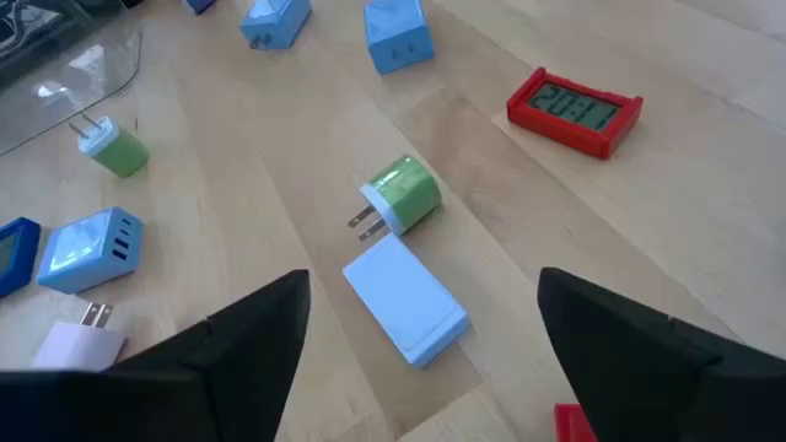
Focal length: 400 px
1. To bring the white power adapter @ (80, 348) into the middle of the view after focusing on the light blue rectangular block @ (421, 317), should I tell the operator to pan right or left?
left
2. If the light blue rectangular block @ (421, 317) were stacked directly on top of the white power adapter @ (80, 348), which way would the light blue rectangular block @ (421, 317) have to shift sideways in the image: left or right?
left
